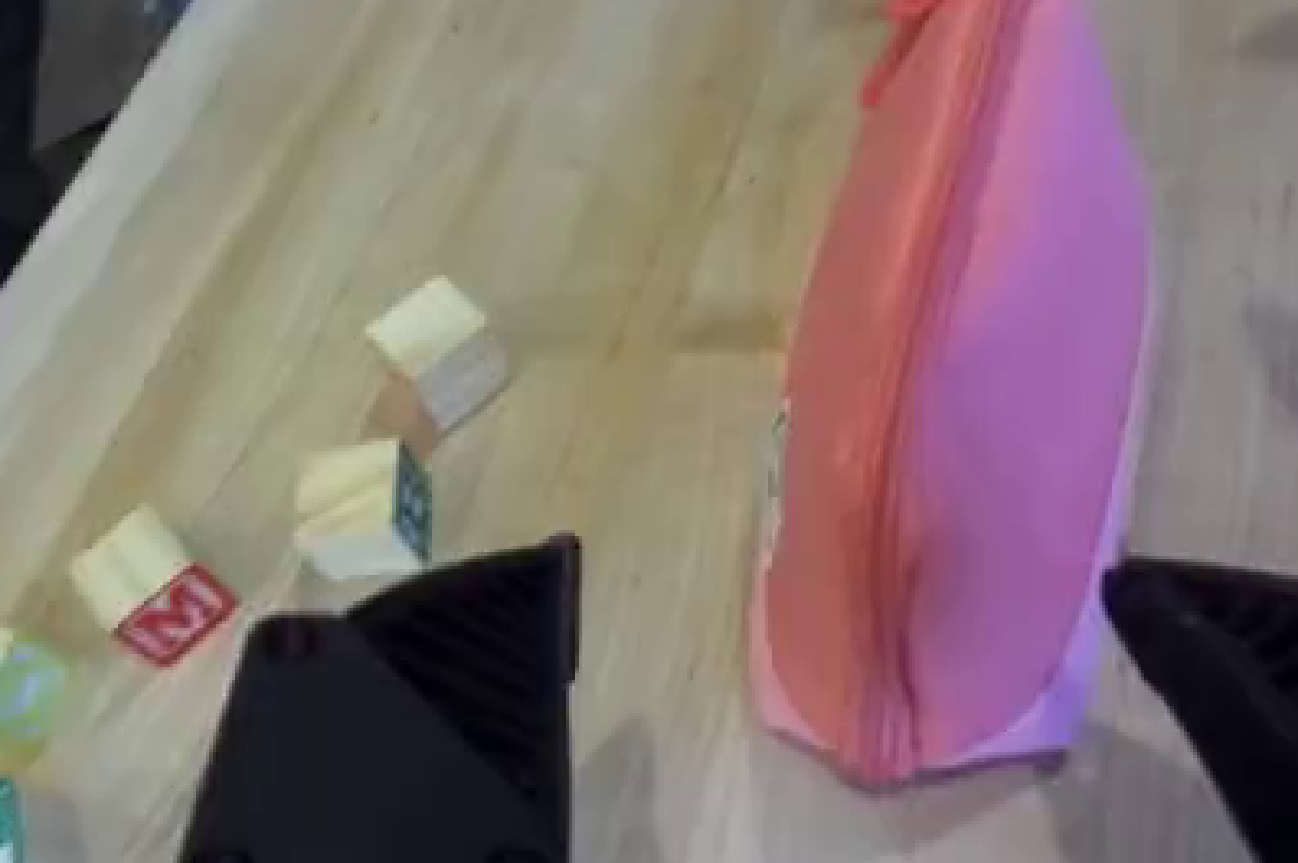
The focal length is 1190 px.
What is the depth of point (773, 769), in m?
0.30
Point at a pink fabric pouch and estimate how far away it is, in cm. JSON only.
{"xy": [962, 374], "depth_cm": 24.1}
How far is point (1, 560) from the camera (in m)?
0.39
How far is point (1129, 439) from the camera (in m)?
0.32
